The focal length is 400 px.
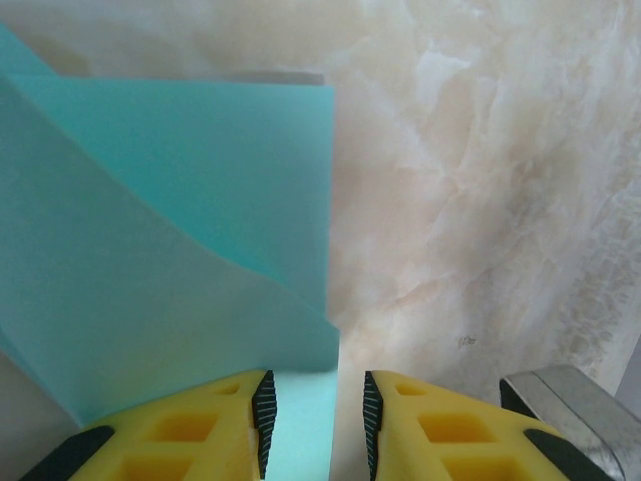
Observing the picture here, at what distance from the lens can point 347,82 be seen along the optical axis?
8.2 centimetres

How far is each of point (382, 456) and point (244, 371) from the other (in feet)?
0.109

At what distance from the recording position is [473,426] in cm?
6.9

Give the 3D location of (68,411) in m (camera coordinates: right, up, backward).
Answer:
(-0.042, -0.028, -0.066)

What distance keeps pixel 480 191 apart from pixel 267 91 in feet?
0.286

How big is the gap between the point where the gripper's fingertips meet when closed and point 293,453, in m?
0.026

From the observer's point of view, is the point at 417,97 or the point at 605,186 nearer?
the point at 417,97

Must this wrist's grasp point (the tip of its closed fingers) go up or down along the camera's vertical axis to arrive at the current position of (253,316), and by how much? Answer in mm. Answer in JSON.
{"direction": "up", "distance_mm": 19}

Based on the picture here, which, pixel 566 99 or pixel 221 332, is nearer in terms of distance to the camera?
pixel 221 332

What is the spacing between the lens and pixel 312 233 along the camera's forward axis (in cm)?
8.7

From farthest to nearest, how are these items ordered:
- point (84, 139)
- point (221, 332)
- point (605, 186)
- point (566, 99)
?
1. point (605, 186)
2. point (566, 99)
3. point (221, 332)
4. point (84, 139)

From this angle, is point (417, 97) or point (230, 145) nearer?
point (230, 145)

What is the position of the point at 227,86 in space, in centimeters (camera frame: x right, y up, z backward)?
(-1.4, 2.6, -6.5)

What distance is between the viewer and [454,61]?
101mm

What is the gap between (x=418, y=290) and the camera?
124mm

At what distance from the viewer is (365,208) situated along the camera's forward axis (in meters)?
0.097

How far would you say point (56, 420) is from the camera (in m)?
0.066

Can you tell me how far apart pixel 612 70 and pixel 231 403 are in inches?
7.94

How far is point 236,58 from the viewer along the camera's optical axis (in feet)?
0.217

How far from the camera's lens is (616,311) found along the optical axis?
32.9 cm

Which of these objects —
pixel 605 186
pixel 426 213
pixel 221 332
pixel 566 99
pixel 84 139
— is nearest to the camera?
pixel 84 139

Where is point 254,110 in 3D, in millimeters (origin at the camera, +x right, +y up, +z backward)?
(-10, 24, -69)

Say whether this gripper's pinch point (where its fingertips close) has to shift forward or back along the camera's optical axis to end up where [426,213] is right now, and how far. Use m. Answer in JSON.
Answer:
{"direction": "forward", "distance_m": 0.020}

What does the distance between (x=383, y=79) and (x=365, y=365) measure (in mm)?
79

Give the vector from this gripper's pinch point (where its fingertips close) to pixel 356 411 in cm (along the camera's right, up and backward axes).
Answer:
(1.2, -1.8, -2.9)

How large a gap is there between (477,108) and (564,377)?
85 millimetres

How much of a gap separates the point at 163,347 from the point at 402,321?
0.246 ft
